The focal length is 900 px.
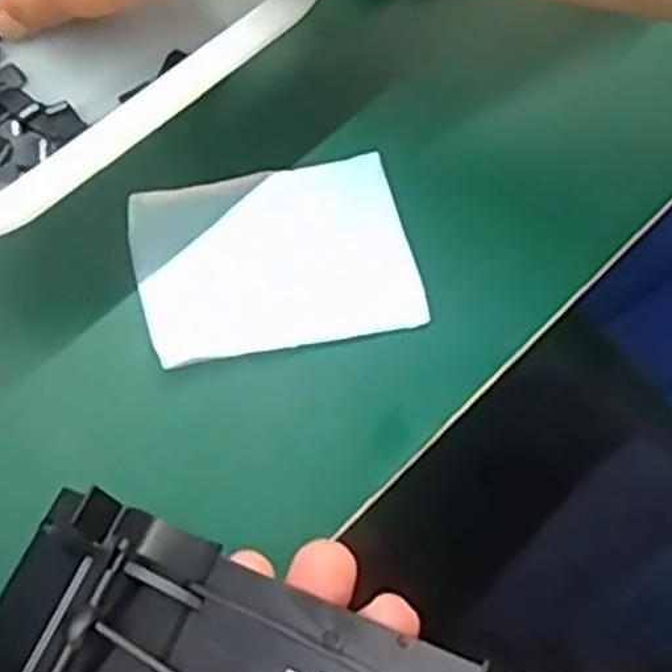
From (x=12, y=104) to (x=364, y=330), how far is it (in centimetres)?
15.7

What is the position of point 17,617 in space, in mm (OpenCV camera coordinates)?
(-98, 86, 273)

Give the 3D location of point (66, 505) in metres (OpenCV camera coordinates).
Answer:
(-0.088, 0.055, 0.289)

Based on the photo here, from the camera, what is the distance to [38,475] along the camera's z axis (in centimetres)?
29.2

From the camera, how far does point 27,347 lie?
30.6 centimetres

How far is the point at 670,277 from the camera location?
3.326 feet

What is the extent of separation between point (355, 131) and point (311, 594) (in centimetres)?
19.1

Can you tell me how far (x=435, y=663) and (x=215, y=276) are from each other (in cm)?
15.5

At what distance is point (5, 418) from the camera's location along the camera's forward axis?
298 millimetres

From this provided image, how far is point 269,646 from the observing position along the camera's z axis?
0.24 m

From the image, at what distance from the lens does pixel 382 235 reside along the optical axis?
346 mm

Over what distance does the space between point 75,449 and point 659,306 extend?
88.2 centimetres

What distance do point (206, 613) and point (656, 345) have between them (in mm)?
946

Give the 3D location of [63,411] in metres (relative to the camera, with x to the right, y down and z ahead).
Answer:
(-0.093, 0.026, 0.301)

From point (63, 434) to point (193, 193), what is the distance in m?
0.10

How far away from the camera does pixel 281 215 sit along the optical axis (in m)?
0.34

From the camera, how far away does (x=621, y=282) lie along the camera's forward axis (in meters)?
1.07

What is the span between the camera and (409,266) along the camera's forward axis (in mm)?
346
